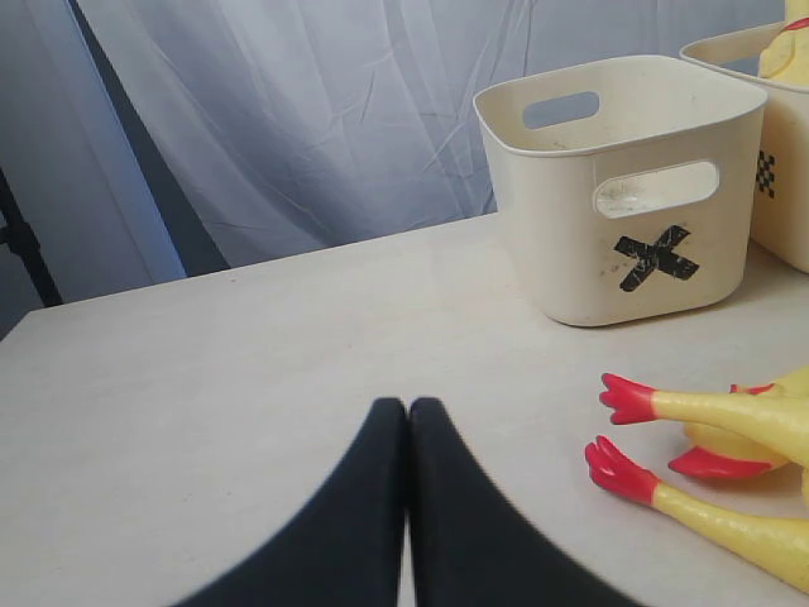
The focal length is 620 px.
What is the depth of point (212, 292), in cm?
66.1
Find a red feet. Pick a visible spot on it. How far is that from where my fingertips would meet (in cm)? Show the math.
Where the fingertips would meet: at (411, 441), depth ~ 12.0 cm
Red feet: at (613, 471), depth ~ 32.3 cm
Forward = object depth - fingertip depth = 32.3 - 12.0 = 20.3 cm
Right of the fingertips ~ 10.7 cm
Down from the fingertips ~ 6.9 cm
Distance = sqrt(forward**2 + right**2 + down**2) = sqrt(20.3**2 + 10.7**2 + 6.9**2) = 24.0 cm
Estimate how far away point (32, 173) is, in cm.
99.6
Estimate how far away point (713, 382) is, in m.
0.397
